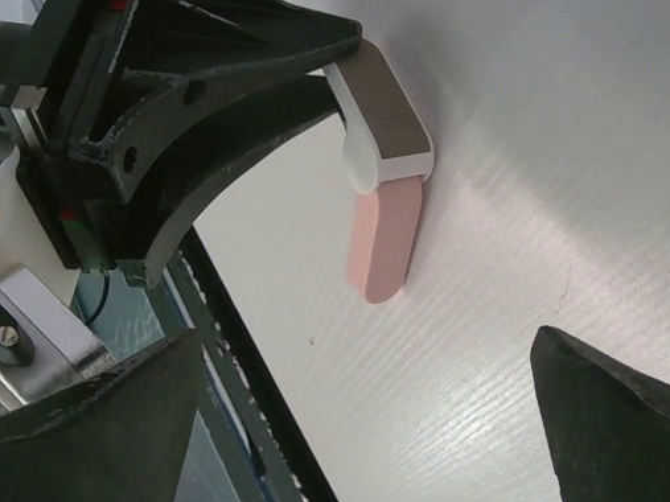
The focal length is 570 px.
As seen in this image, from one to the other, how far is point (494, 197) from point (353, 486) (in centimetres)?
21.1

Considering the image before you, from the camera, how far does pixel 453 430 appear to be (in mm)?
247

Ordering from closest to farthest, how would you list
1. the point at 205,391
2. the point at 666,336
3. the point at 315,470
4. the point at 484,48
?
the point at 666,336, the point at 484,48, the point at 315,470, the point at 205,391

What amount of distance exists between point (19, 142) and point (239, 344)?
290mm

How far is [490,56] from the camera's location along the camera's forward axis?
19.3cm

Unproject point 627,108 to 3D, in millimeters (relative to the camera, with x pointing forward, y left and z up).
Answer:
(158, -84, 41)

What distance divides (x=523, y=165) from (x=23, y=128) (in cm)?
15.1

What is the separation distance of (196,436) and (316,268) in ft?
1.04

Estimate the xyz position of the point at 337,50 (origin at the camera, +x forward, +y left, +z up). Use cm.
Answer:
(22.0, -0.1, 7.6)

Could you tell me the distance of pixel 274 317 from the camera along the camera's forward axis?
370mm

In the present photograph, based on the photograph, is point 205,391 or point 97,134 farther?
point 205,391

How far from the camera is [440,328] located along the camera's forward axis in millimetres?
241

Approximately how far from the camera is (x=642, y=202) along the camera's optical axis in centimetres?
15.9

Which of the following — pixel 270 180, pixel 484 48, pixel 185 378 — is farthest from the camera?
pixel 270 180

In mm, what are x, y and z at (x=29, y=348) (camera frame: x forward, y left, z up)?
(146, 76, -24)

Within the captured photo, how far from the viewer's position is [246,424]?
0.44 metres

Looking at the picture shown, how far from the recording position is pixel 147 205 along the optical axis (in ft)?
0.67

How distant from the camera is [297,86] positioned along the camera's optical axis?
0.786ft

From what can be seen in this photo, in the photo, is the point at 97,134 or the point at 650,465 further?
the point at 97,134

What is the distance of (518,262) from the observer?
0.20m

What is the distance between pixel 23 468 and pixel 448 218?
178mm

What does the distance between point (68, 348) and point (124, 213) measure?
6.5 centimetres
